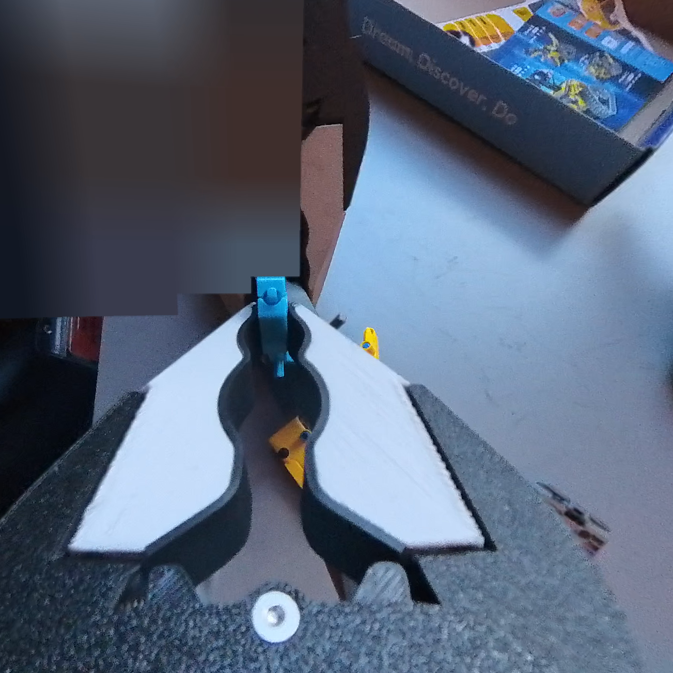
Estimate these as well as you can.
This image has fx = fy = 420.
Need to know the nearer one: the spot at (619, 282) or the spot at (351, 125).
The closer one is the spot at (351, 125).
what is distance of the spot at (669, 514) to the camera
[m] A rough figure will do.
0.27 m or so.
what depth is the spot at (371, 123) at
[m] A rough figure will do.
Estimated at 0.37 m.
